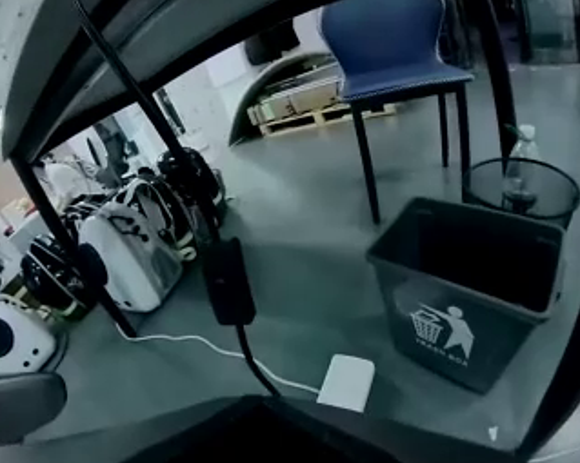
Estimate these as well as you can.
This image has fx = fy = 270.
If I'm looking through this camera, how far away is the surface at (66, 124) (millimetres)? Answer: Depth: 616 mm.
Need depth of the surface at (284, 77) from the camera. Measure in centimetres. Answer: Roughly 221.9 cm from the viewpoint.
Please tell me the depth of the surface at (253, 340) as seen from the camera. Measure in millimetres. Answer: Around 698 mm.
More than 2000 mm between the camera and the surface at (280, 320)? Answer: no
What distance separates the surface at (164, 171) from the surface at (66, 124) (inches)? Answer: Somewhere around 20.5 in.
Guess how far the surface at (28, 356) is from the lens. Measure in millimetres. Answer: About 811 mm from the camera.
